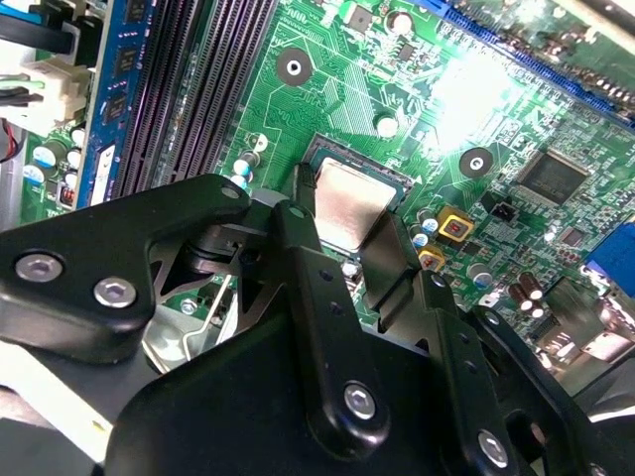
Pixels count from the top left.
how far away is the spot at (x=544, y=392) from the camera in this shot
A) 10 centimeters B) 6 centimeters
A)
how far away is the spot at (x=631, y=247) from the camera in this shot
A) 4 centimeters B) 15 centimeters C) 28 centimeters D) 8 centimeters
B)
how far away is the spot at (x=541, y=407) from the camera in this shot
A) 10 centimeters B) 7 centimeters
A)
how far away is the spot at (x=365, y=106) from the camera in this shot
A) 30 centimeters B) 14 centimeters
B)
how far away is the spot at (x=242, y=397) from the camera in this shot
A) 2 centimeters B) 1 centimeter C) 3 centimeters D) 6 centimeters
D)
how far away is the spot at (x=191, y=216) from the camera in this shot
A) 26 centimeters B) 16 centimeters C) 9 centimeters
C)
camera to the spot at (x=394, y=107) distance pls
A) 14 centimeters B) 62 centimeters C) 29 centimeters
A)
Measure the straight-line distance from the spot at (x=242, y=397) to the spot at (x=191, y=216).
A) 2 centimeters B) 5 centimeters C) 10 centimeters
B)
